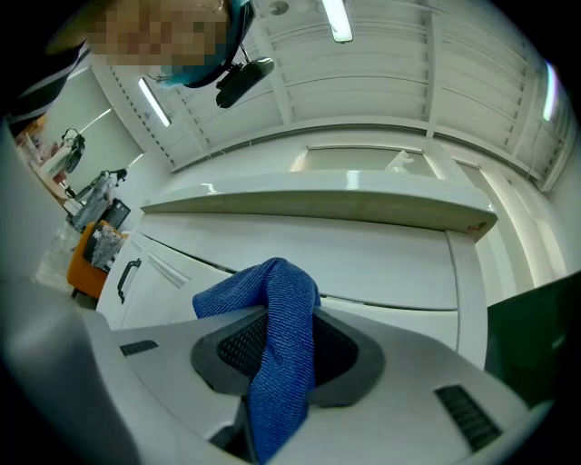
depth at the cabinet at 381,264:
12.4 cm
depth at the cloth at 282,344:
7.4 cm
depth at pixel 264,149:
180.6 cm
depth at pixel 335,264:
13.8 cm
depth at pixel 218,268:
17.4 cm
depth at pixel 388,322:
9.2 cm
